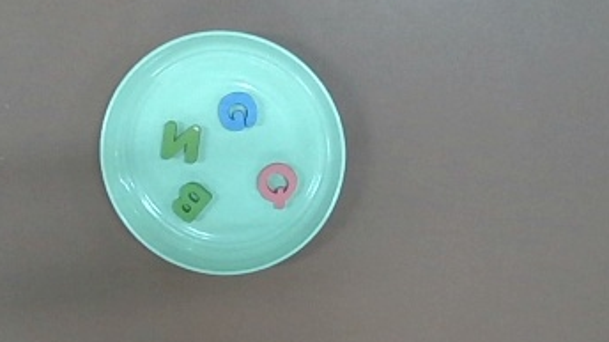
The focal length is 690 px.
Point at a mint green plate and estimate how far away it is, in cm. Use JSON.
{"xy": [223, 153], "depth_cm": 57.5}
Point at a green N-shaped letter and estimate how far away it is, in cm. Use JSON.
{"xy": [188, 140], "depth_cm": 57.1}
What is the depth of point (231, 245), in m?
0.586
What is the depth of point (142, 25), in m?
0.559
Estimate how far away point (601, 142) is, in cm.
56.3
